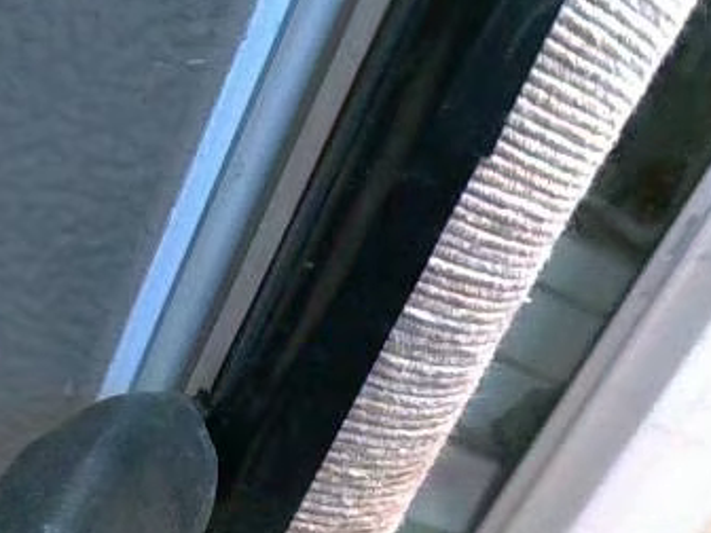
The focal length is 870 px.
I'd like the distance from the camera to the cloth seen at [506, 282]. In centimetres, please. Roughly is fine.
approximately 10 centimetres
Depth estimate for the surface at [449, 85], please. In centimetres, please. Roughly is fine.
approximately 8 centimetres
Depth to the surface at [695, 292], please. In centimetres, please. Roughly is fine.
approximately 98 centimetres
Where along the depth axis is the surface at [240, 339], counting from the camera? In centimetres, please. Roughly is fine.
approximately 10 centimetres
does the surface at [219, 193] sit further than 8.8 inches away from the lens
no
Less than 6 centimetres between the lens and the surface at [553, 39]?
no
